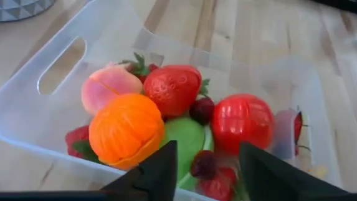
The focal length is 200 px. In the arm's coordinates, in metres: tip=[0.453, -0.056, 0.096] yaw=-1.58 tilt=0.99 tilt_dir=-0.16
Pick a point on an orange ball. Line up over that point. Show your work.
Orange ball: pixel (126, 130)
Where the gripper would land: (193, 172)
Gap right in the picture ≈ -0.047 m
Gap up in the picture ≈ 0.015 m
Picture right, in the arm's axes = (cos(yaw), sin(yaw)) = (cos(-1.58), sin(-1.58)) = (-0.009, -1.000)
Picture up, in the arm's axes = (-sin(yaw), cos(yaw)) = (1.000, -0.009)
Move = gap right × picture right + gap up × picture up = -0.047 × (-0.009, -1.000) + 0.015 × (1.000, -0.009) = (0.015, 0.047) m
Target = tip + move = (0.453, -0.056) + (0.015, 0.047) = (0.468, -0.009) m
Length of the move = √(0.015² + 0.047²) = 0.049 m
Lined up already (within 0.02 m)? 0.049 ≥ 0.02, so no
